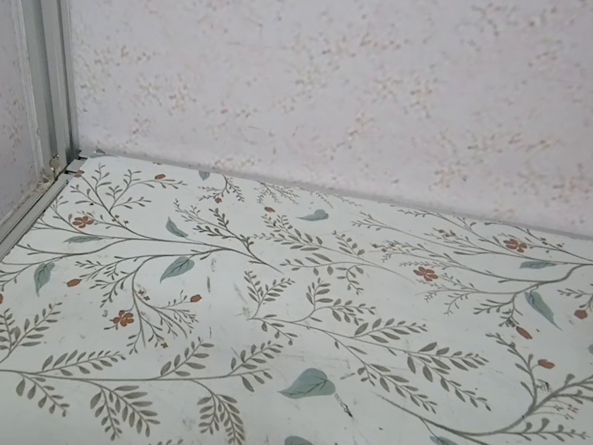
deeper of the spot at pixel (x=264, y=303) and the spot at pixel (x=397, y=37):
The spot at pixel (x=397, y=37).
lens-to-spot at pixel (x=297, y=17) distance:
16 inches.
the spot at pixel (x=533, y=264) observed depth:
16 inches.
camera range to the spot at pixel (x=152, y=370):
9 inches.
the spot at pixel (x=460, y=405) camera distance:
11 inches.
dist the spot at pixel (x=297, y=17) to the spot at pixel (x=86, y=241):
10 inches.
the spot at pixel (x=86, y=241) distance to camera:
12 inches.
